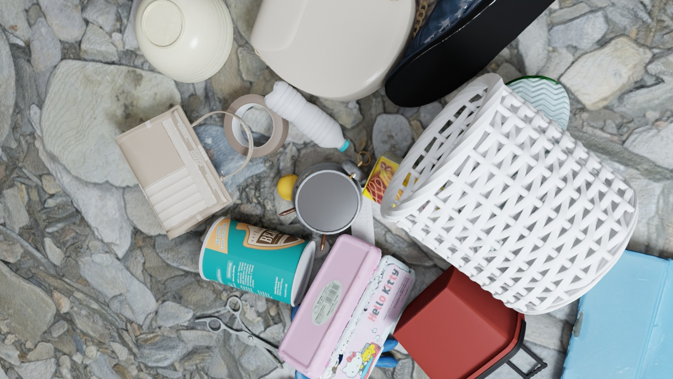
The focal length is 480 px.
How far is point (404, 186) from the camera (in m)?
0.637
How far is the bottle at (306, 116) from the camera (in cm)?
69.4
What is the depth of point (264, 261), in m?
0.671
